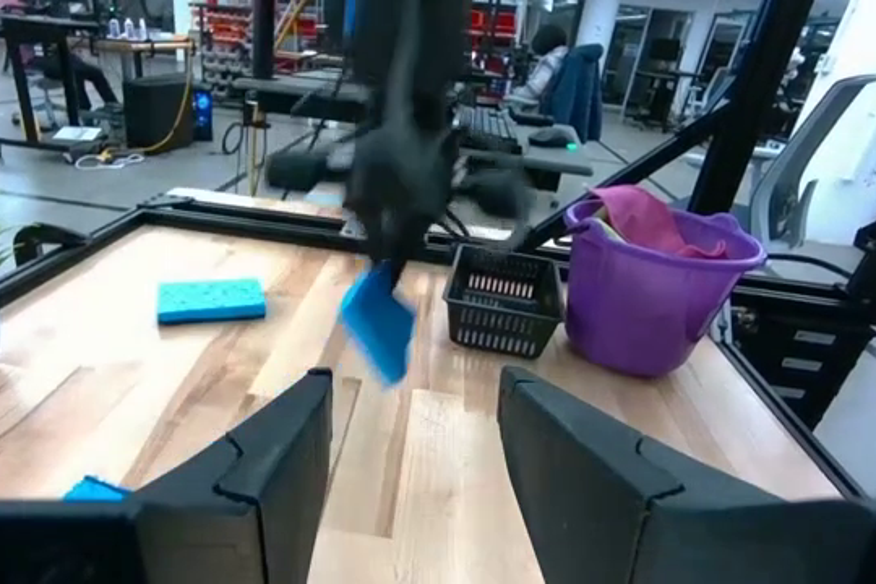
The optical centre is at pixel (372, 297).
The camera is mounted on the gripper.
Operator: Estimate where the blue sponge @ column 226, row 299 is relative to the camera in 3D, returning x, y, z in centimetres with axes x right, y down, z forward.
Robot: [-14.7, 0.3, 52.9]
